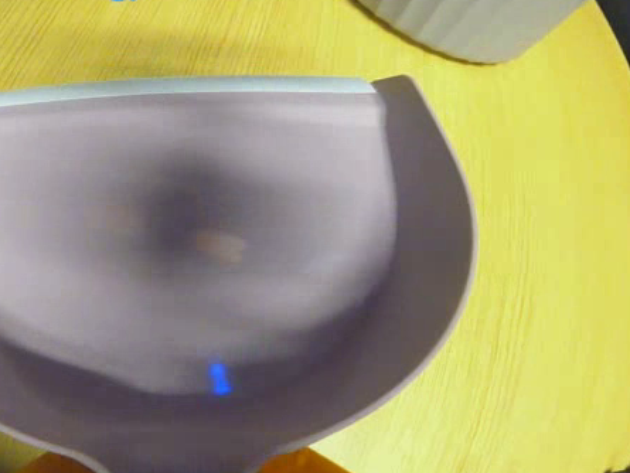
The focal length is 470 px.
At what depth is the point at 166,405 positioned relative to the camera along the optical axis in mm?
136

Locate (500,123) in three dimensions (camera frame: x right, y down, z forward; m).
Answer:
(0.138, -0.087, 0.299)

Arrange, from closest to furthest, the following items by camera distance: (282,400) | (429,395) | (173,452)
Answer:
1. (173,452)
2. (282,400)
3. (429,395)

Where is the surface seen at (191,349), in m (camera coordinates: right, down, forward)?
(-0.041, 0.045, 0.149)

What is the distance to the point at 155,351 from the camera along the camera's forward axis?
0.145 metres

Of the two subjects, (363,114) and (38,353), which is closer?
(38,353)

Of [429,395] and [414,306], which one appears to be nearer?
[414,306]

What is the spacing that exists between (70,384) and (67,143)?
104mm

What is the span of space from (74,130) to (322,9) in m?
0.226

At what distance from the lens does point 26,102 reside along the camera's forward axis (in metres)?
0.147

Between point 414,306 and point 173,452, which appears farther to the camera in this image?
point 414,306

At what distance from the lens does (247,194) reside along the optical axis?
16.6cm

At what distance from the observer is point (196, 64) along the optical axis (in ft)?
0.833

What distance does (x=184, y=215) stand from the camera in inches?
6.28

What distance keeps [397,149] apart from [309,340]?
89mm

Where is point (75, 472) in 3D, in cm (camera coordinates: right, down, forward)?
(-5.8, 7.3, 9.3)

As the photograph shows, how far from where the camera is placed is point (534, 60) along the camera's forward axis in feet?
1.106

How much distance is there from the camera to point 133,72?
0.241 metres

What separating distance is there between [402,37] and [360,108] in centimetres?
17.2

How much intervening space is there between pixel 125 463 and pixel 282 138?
139mm

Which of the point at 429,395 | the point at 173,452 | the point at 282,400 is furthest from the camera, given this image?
the point at 429,395

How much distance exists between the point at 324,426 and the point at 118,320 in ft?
0.271

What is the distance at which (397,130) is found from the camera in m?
0.177
